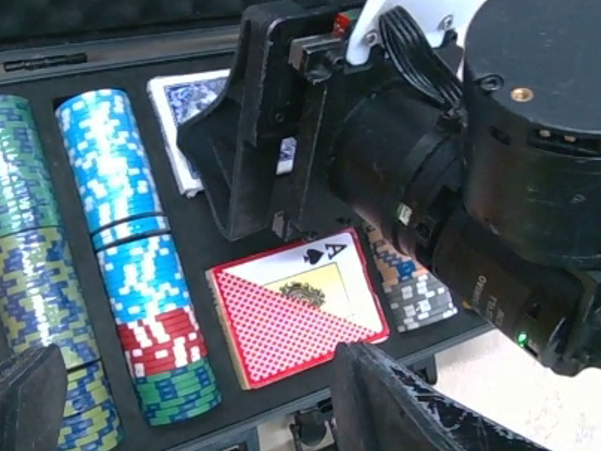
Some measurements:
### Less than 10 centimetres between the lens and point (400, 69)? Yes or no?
no

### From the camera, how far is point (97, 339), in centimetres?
29.7 centimetres

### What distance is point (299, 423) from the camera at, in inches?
14.2 inches

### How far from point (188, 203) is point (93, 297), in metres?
0.071 metres

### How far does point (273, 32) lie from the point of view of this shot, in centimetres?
22.0 centimetres

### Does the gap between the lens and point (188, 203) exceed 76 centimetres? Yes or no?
no

